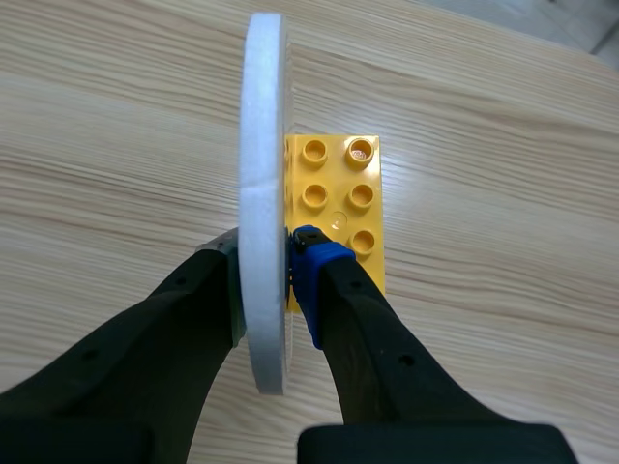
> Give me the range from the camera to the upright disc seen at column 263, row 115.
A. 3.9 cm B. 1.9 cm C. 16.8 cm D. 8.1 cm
D
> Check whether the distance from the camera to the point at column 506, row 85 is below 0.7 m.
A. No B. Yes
B
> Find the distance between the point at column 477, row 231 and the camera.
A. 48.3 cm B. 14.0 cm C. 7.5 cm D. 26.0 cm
D
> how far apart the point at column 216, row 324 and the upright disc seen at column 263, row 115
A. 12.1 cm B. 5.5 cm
B
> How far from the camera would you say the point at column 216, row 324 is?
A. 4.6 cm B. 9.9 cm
B
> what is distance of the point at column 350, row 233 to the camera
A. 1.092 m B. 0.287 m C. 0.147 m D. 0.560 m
C
